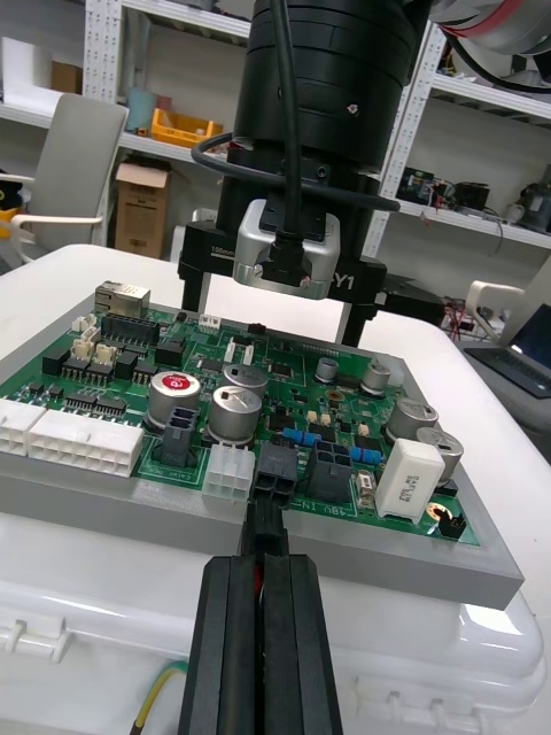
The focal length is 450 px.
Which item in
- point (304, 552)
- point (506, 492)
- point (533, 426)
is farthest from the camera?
point (533, 426)

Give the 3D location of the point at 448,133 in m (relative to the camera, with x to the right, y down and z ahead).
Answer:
(1.020, -1.341, 2.577)

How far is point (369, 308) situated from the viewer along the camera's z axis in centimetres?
26.4

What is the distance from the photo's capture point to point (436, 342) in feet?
2.635

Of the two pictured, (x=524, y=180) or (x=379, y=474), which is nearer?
(x=379, y=474)

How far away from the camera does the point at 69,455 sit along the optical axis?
13.7cm

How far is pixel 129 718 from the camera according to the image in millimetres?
186

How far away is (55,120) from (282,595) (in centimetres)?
163.7

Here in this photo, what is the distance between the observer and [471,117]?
2.541 meters

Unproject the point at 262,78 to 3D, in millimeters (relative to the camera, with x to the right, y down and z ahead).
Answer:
(-5, -141, 219)

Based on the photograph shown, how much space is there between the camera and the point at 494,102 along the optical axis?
2141 millimetres

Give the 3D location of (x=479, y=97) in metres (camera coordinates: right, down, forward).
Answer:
(0.995, -1.289, 2.133)

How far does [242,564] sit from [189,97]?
2885 millimetres

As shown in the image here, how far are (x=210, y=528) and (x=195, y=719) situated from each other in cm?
6.2

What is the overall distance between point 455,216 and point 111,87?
1.825m

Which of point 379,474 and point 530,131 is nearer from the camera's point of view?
point 379,474

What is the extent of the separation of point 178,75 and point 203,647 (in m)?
2.925

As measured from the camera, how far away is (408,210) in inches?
93.40

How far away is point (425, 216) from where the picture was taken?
2.388m

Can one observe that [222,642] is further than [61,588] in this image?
No

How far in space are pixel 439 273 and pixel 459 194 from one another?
49.5 centimetres

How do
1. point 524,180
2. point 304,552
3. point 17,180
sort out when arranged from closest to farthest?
1. point 304,552
2. point 17,180
3. point 524,180

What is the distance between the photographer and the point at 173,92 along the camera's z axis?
2.487m
